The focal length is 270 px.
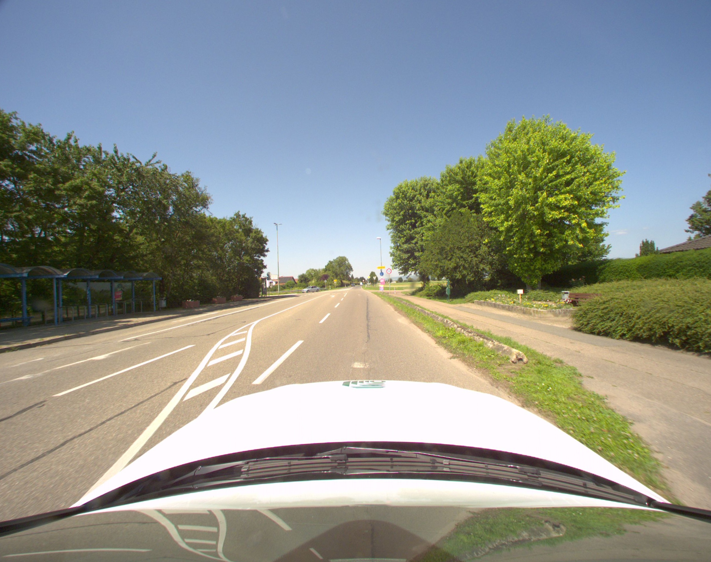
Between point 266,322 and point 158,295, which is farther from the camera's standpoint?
point 158,295

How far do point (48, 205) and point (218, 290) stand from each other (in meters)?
16.0

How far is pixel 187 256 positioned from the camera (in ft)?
71.4

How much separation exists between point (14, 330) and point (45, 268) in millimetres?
2913

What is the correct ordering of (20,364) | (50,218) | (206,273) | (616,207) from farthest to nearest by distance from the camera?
1. (206,273)
2. (616,207)
3. (50,218)
4. (20,364)

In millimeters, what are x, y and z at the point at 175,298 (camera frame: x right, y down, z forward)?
(-15613, 1583, 22523)

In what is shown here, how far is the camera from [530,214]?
16.7 metres

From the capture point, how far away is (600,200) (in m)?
17.0

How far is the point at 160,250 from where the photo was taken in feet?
63.1

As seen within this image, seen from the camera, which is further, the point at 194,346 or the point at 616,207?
the point at 616,207

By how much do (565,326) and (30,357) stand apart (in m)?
15.6

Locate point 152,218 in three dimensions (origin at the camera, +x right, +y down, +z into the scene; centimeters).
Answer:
(-1348, -391, 1727)

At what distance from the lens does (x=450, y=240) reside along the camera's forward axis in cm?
2127

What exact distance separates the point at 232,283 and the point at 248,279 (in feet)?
7.88

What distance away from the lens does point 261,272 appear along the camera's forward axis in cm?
3535

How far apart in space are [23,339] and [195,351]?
8.84m

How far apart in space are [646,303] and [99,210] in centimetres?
2180

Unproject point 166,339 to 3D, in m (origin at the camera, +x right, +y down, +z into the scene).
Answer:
(-5.97, 1.83, 8.16)

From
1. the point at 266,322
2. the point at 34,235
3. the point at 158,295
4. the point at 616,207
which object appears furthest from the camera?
the point at 158,295

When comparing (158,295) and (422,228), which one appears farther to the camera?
(422,228)

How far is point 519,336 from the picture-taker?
7130 mm

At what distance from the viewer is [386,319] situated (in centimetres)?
1063

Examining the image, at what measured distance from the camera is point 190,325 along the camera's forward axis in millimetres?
11583
